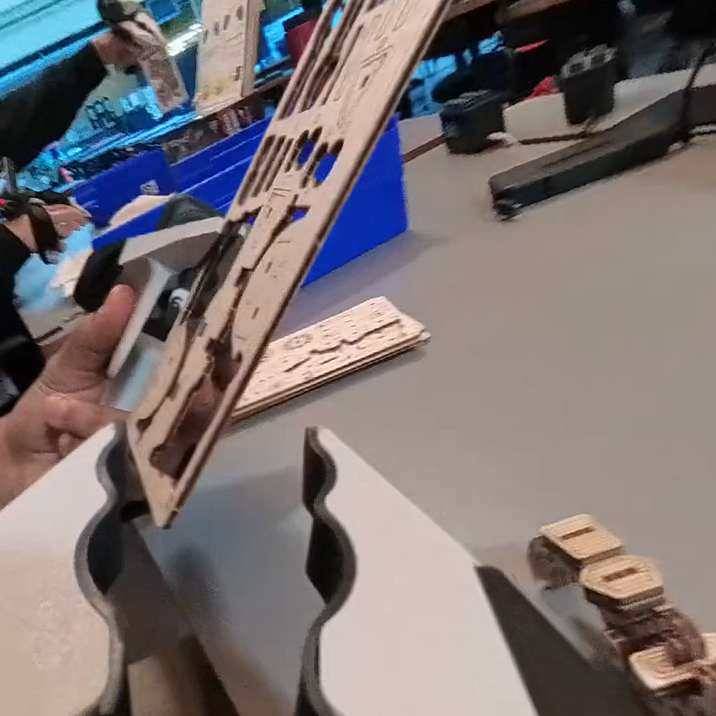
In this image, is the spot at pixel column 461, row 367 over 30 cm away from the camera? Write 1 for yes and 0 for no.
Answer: 1
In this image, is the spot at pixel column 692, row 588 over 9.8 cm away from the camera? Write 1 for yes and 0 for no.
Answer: 1
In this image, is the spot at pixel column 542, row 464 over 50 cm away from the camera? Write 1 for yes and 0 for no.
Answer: 0
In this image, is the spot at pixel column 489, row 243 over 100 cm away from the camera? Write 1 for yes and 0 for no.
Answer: 0
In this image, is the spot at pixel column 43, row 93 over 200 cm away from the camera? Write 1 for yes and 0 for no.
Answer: 0
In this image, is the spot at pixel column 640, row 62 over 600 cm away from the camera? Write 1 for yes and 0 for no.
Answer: 0
